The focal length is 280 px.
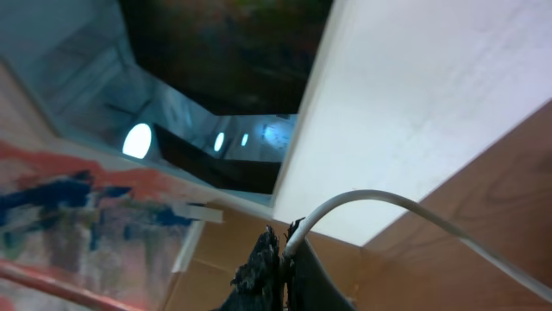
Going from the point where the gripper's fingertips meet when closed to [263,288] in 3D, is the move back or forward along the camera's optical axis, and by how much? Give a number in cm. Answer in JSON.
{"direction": "back", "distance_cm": 3.1}

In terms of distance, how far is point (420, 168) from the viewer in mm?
649

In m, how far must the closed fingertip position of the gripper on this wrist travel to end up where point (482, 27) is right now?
0.484

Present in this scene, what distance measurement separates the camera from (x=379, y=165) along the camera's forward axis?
0.682m

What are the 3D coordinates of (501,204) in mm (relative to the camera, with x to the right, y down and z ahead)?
(390, 86, 473)

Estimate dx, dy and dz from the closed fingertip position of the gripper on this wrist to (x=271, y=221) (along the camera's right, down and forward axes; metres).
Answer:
(-0.008, 0.219, 0.961)

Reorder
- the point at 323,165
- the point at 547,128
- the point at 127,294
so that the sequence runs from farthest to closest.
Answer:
the point at 127,294
the point at 323,165
the point at 547,128

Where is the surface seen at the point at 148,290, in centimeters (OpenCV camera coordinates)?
(-39.1, 42.8, 87.0)

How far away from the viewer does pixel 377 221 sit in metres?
0.875

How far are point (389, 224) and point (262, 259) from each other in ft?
2.916

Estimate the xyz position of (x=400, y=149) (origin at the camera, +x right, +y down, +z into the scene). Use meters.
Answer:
(0.283, -0.011, 0.620)

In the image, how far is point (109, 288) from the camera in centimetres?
86.1

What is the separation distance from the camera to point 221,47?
2.135ft

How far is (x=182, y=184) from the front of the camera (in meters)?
1.102

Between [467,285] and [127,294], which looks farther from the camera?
[127,294]

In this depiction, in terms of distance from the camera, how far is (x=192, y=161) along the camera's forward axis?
3.450ft

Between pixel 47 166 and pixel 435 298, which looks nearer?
pixel 435 298

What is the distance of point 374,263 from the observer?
88.6cm

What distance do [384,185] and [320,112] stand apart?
284 mm

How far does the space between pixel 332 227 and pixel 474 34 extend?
0.733 meters

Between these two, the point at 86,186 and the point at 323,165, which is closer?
the point at 323,165

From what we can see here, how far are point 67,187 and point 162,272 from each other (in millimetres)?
490

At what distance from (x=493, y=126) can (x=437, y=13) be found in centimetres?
25.4

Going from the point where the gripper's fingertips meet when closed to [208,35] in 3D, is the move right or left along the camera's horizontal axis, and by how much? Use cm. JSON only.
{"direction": "left", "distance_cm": 15.0}

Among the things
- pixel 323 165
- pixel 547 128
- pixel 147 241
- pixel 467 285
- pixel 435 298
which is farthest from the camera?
pixel 147 241

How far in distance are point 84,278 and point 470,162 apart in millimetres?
1109

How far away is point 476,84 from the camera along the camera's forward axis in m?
0.465
